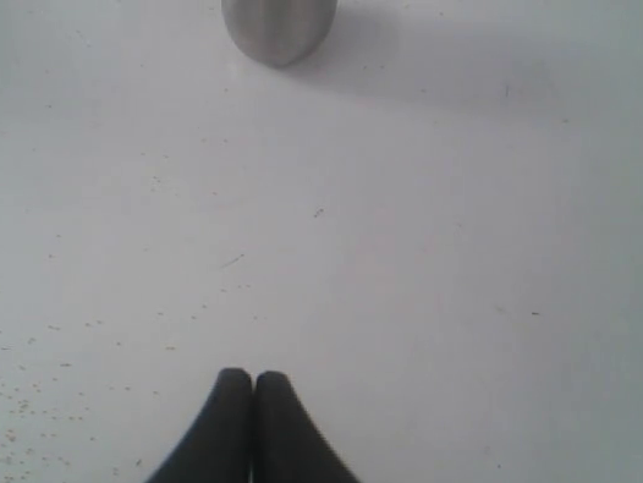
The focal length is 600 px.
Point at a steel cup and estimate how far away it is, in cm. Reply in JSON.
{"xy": [278, 27], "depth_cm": 37.5}
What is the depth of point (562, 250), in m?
0.374
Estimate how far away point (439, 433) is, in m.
0.335
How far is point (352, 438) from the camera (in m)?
0.333
